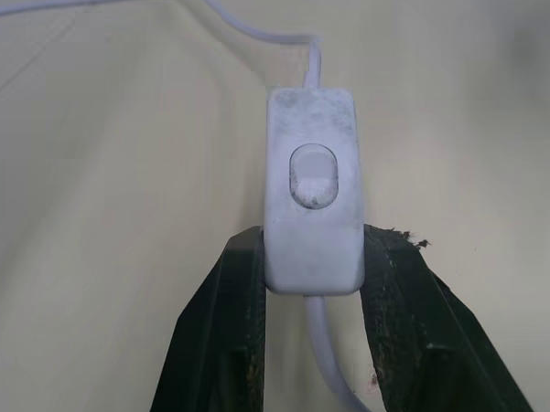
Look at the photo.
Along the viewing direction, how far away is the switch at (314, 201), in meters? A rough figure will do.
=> about 0.08m
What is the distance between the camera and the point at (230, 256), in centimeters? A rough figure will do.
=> about 8cm
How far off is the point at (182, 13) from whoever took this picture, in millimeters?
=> about 256mm
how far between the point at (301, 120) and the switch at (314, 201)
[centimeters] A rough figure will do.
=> about 2cm
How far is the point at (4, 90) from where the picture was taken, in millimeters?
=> about 218mm
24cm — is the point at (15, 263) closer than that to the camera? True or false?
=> true
